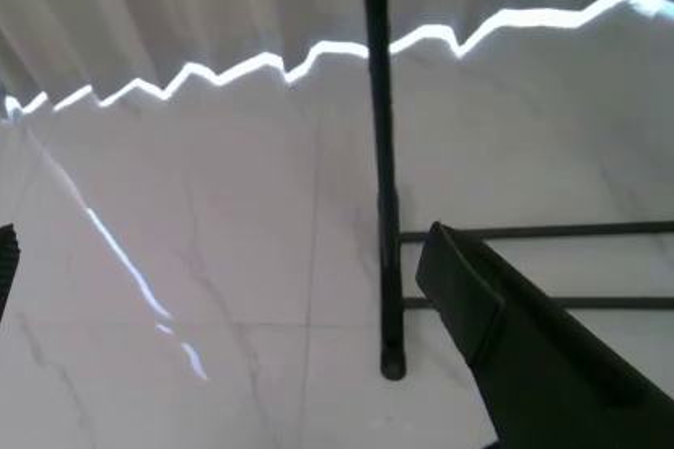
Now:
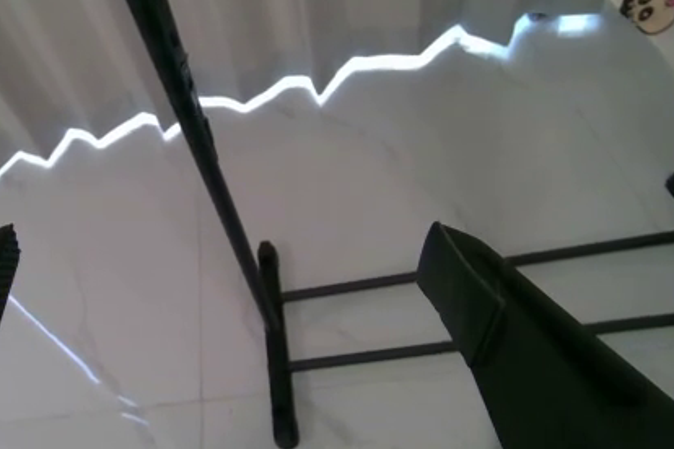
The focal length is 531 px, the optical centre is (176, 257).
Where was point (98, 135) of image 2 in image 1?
[217, 71]
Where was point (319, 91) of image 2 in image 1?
[460, 43]
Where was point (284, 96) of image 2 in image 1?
[420, 45]
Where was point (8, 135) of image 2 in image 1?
[129, 62]
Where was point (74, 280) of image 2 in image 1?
[185, 203]
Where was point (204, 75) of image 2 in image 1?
[337, 20]
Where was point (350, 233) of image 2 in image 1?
[479, 185]
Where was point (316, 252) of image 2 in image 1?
[440, 201]
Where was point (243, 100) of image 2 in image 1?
hidden
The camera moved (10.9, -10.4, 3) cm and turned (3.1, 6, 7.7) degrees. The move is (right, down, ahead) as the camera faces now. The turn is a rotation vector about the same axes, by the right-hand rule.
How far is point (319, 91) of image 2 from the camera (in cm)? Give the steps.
Same point in image 1: (460, 43)
Lens distortion: small
Corrected for the turn = (460, 43) rotated by (-3.1, -6, -7.7) degrees = (360, 54)
Disparity in x = 360 − 319 = 41 px
Pixels from centre = 360 − 176 = 184 px
Depth = (focal length × move right − pixels from centre × move ahead) / disparity = (531 × 10.9 − 184 × 3) / 41 = (5787.9 − 552) / 41 = 5235.9 / 41 = 127.7 cm
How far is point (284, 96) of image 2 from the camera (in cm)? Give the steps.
Same point in image 1: (420, 45)
Lens distortion: small
Corrected for the turn = (420, 45) rotated by (-3.1, -6, -7.7) degrees = (325, 60)
Disparity in x = 325 − 284 = 41 px
Pixels from centre = 325 − 176 = 149 px
Depth = (focal length × move right − pixels from centre × move ahead) / disparity = (531 × 10.9 − 149 × 3) / 41 = (5787.9 − 447) / 41 = 5340.9 / 41 = 130.3 cm
